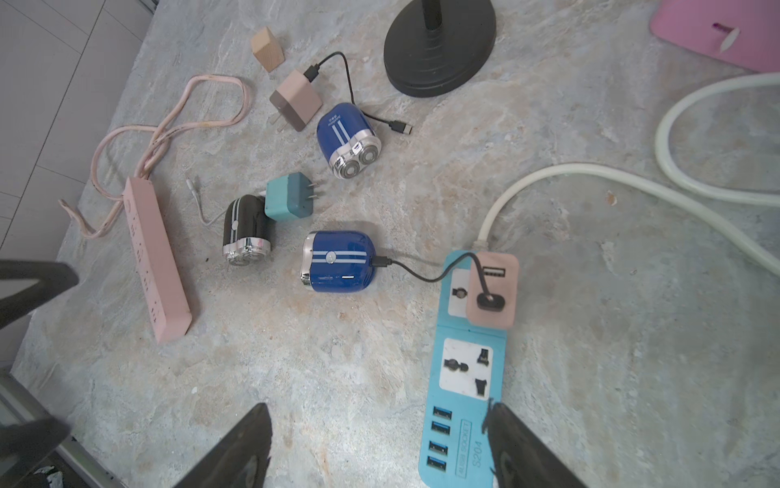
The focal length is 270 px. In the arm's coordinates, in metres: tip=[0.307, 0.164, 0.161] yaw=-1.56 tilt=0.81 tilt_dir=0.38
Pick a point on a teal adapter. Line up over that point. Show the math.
Teal adapter: at (288, 190)
Going straight down, the gripper lands at: (436, 376)
Error right in the image ≈ -0.147 m
Error up in the image ≈ 0.167 m
Image right, in the arm's axes = (cos(yaw), sin(yaw)) = (cos(-1.56), sin(-1.56)) = (0.011, -1.000)
Image up, in the arm's axes = (-sin(yaw), cos(yaw)) = (1.000, 0.011)
Move = error right × image right + error up × image up = -0.147 × (0.011, -1.000) + 0.167 × (1.000, 0.011) = (0.165, 0.149) m
Goal = tip + move = (0.307, 0.164) + (0.165, 0.149) = (0.472, 0.313) m
Length of the move = √(0.165² + 0.149²) = 0.222 m
Lined up already (within 0.02 m)? 0.222 ≥ 0.02, so no
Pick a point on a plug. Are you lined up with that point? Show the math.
Plug: at (488, 310)
Going straight down, the gripper lands at: (436, 376)
Error right in the image ≈ 0.040 m
Error up in the image ≈ 0.040 m
Image right, in the arm's axes = (cos(yaw), sin(yaw)) = (cos(-1.56), sin(-1.56)) = (0.011, -1.000)
Image up, in the arm's axes = (-sin(yaw), cos(yaw)) = (1.000, 0.011)
Move = error right × image right + error up × image up = 0.040 × (0.011, -1.000) + 0.040 × (1.000, 0.011) = (0.040, -0.040) m
Goal = tip + move = (0.307, 0.164) + (0.040, -0.040) = (0.347, 0.124) m
Length of the move = √(0.040² + (-0.040)²) = 0.057 m
Lined up (within 0.02 m)? 0.057 ≥ 0.02, so no
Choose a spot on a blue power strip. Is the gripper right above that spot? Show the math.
Blue power strip: at (456, 458)
Going straight down, the gripper lands at: (436, 376)
Error right in the image ≈ 0.011 m
Error up in the image ≈ -0.049 m
Image right, in the arm's axes = (cos(yaw), sin(yaw)) = (cos(-1.56), sin(-1.56)) = (0.011, -1.000)
Image up, in the arm's axes = (-sin(yaw), cos(yaw)) = (1.000, 0.011)
Move = error right × image right + error up × image up = 0.011 × (0.011, -1.000) + (-0.049) × (1.000, 0.011) = (-0.049, -0.012) m
Goal = tip + move = (0.307, 0.164) + (-0.049, -0.012) = (0.258, 0.152) m
Length of the move = √((-0.049)² + (-0.012)²) = 0.050 m
Lined up (within 0.02 m)? 0.050 ≥ 0.02, so no
